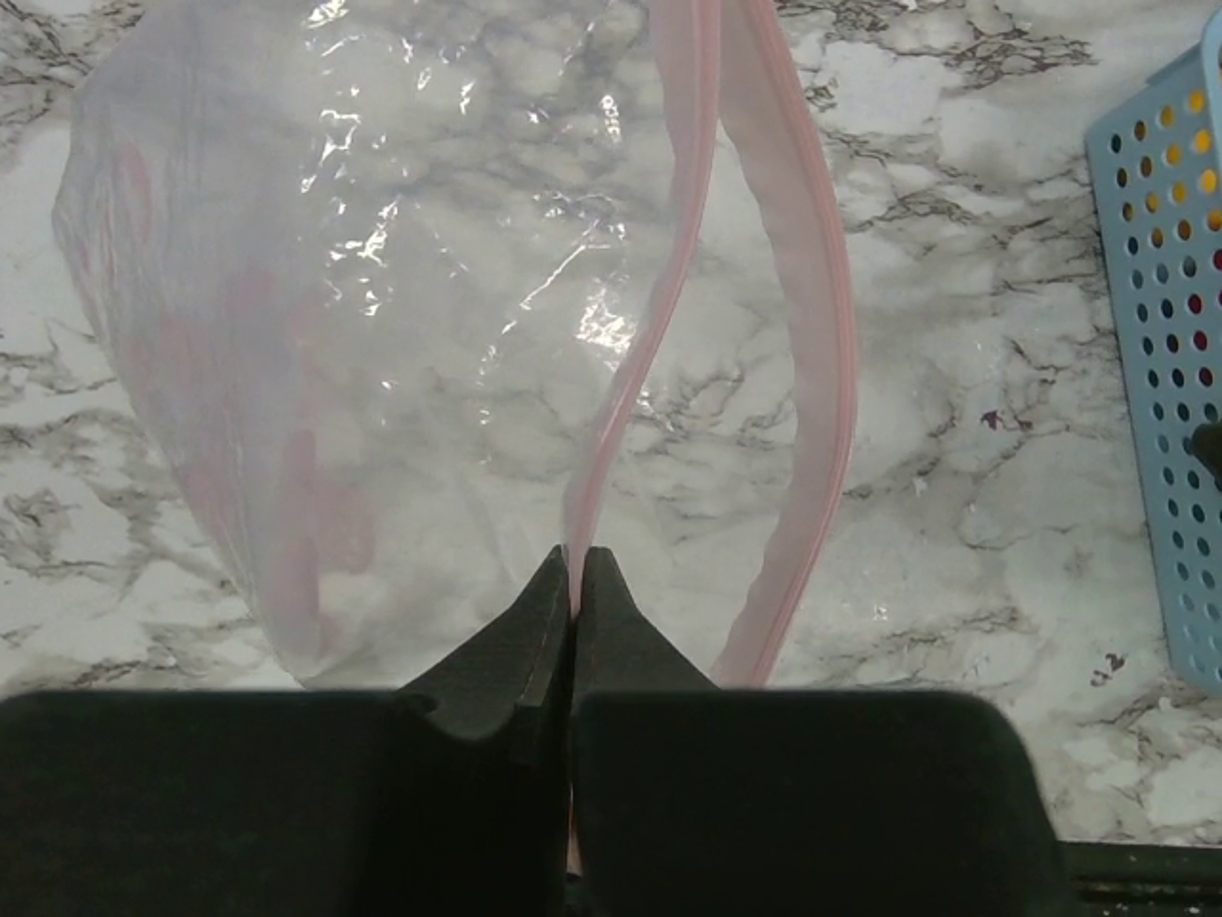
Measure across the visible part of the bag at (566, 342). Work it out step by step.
Actual size ≈ 35.6 cm
Edges: (102, 342), (852, 342)
Apparent size = 852 − 102 = 750 px
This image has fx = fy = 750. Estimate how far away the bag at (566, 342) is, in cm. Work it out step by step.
Distance from the camera = focal length × actual size / apparent size = 750 × 35.6 / 750 = 35.6 cm
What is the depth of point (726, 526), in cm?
36.0
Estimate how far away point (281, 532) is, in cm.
35.7
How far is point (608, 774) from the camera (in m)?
0.031
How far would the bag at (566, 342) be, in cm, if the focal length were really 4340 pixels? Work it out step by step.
Distance from the camera = focal length × actual size / apparent size = 4340 × 35.6 / 750 = 206.0 cm
